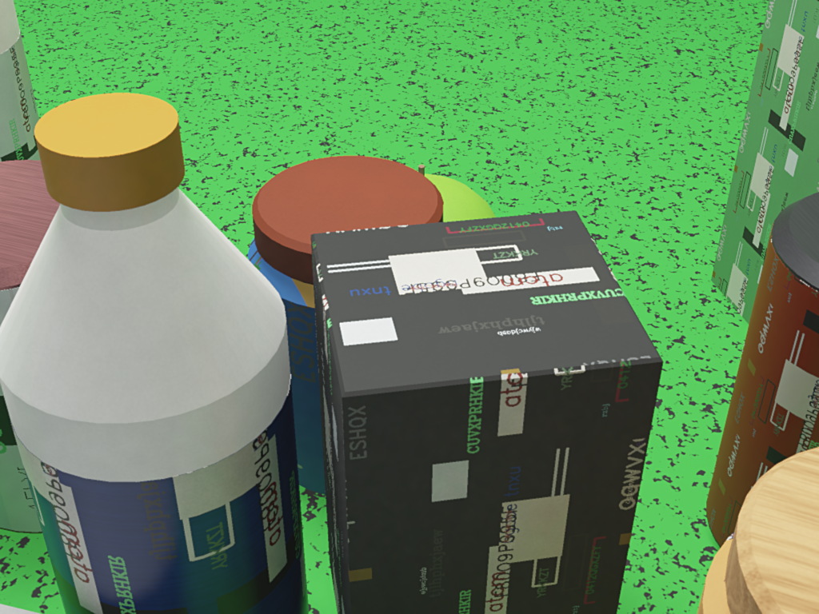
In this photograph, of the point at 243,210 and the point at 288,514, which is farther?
the point at 243,210

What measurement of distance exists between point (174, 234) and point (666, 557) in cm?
21.5

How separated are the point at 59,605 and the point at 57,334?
0.492 ft

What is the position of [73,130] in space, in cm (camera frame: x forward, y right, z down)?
(23.0, -7.1, -3.7)

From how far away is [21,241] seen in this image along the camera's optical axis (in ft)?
1.064

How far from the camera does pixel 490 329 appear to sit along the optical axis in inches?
10.04

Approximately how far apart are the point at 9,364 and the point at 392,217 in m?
0.133

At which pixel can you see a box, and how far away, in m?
[479, 416], 0.247 m

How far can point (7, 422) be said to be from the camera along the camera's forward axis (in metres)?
0.341

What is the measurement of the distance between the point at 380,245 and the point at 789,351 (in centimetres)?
12.2

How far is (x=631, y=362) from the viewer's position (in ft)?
0.808

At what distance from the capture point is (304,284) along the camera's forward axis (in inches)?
13.28

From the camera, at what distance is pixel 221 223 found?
0.540 metres

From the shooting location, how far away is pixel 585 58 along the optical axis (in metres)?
0.705

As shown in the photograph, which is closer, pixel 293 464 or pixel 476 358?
pixel 476 358

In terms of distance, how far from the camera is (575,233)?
28.9cm

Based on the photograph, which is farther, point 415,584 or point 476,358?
point 415,584

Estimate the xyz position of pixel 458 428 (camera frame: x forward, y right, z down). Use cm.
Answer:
(24.8, 1.1, 2.8)
